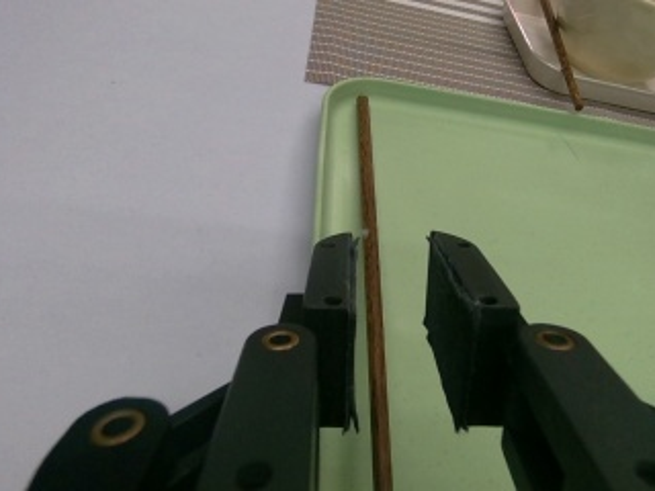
### The thin brown chopstick at column 369, row 254: less than 300 millimeters from camera?
yep

### In the actual world, the pale green tray at column 629, row 307 is how far from the thin brown chopstick at column 369, row 254, in mm?
122 millimeters

### Identify whichever of the pale green tray at column 629, row 307 and the point at column 66, row 399 lies farther from the camera.
the pale green tray at column 629, row 307

### Distance of the point at column 101, row 199 from the lens, in mm?
185 millimeters

### How far back from the lens is the point at column 109, row 379, in mm?
140 millimeters

### Can you tell how far the point at column 58, row 86 is from the camera, in mm?
227 millimeters

### What's the camera's distance to the point at column 72, row 332, in mm?
148 millimeters

